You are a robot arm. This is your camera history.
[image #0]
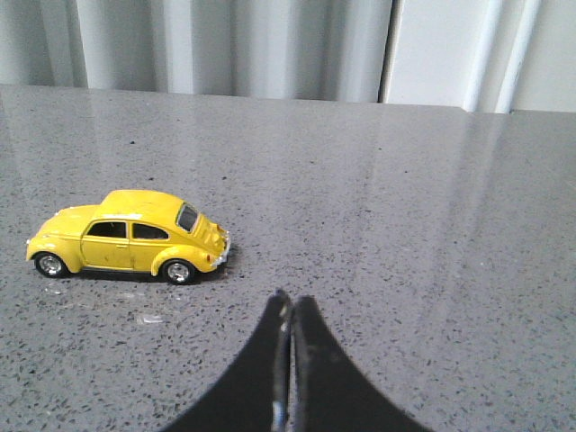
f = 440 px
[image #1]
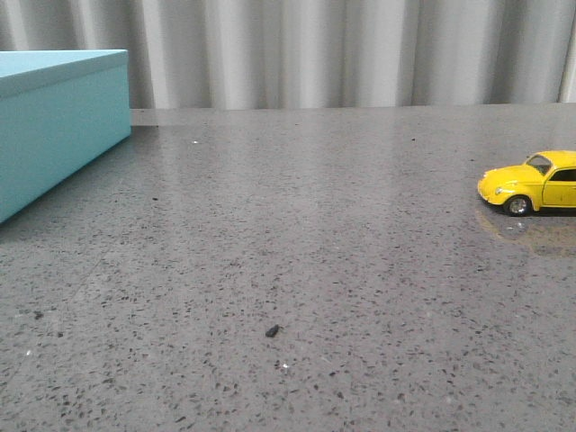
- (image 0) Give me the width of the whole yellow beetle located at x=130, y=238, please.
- Roughly 0.046 m
